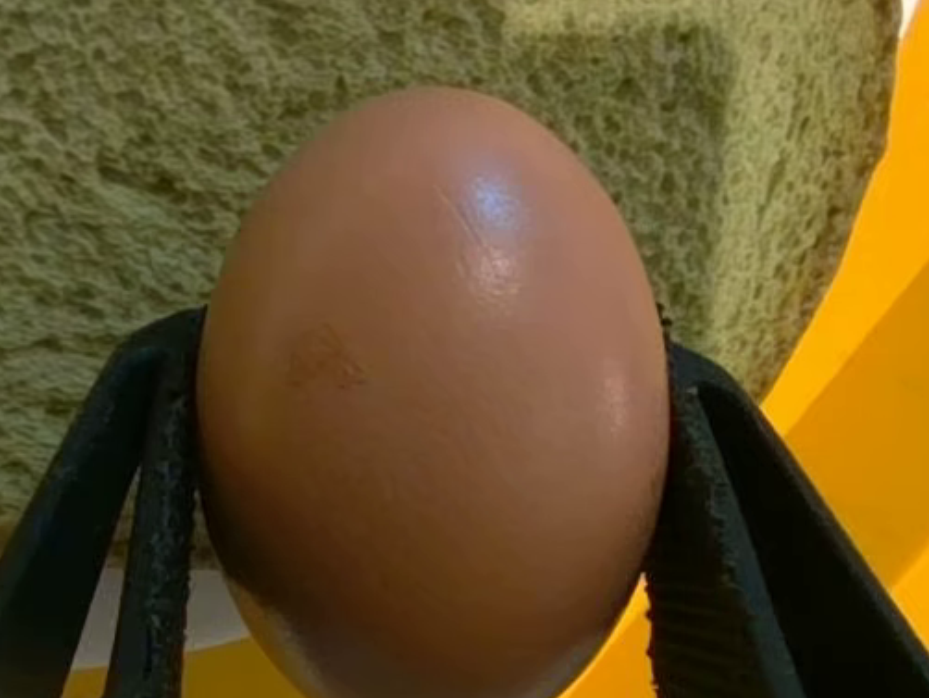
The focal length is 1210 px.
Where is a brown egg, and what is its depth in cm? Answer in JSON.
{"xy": [435, 373], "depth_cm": 9.2}
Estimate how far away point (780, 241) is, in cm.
14.4
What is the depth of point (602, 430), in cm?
9.7
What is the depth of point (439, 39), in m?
0.122
